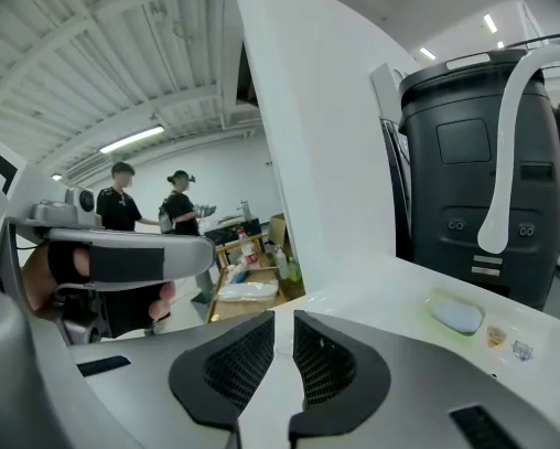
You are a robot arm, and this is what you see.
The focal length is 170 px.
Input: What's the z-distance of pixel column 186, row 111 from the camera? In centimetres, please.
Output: ~239.6 centimetres
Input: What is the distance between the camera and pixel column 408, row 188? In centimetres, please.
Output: ~79.8 centimetres
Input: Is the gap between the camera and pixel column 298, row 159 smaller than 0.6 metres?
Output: yes
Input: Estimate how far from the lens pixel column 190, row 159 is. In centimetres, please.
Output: ~333.6 centimetres
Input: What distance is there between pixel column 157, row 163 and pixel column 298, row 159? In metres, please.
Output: ~4.172 metres
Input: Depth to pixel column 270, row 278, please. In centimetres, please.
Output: ~73.8 centimetres
